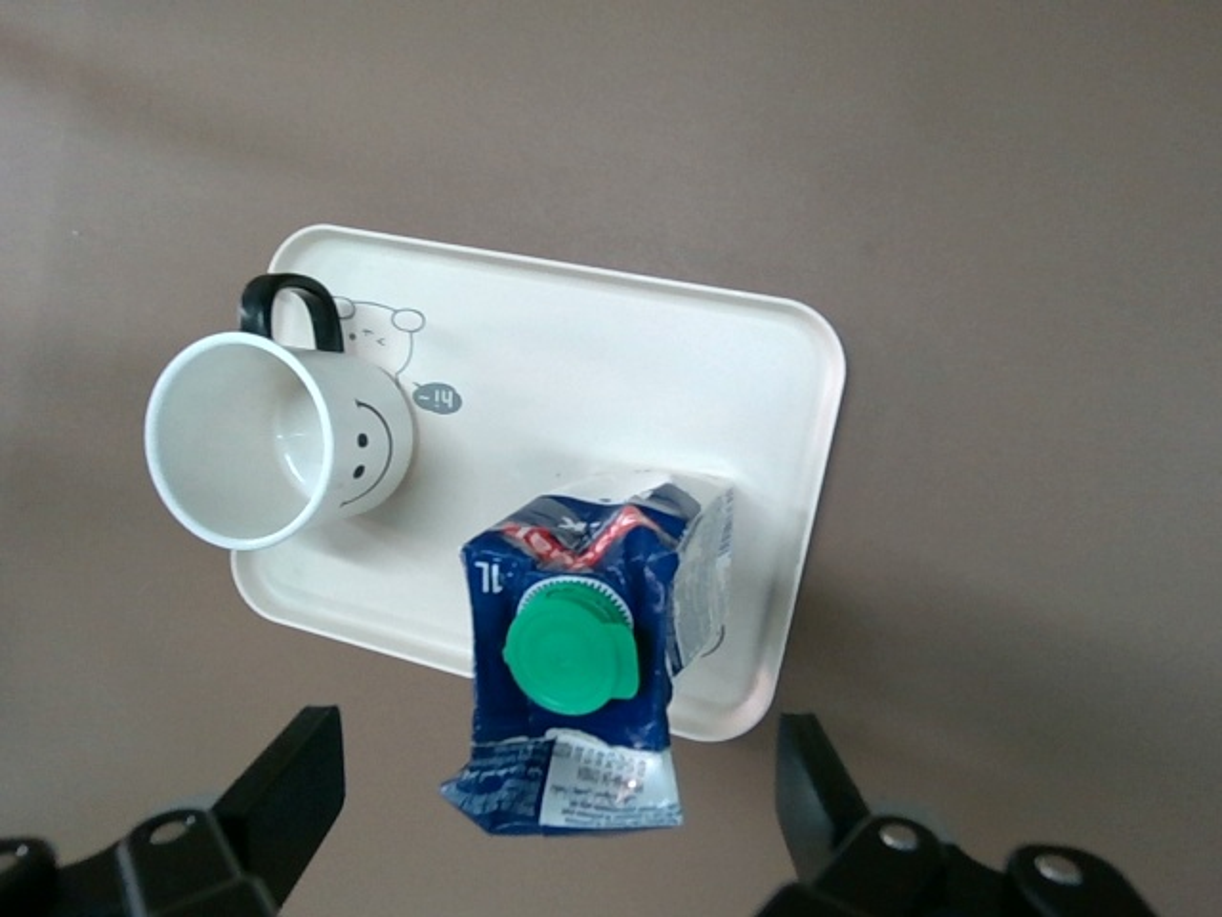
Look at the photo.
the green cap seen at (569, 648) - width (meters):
0.033
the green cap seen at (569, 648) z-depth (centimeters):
18.1
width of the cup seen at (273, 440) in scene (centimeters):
11.1
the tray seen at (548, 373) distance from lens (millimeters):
381
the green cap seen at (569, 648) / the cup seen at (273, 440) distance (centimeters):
28.9
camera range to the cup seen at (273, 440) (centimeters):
40.3
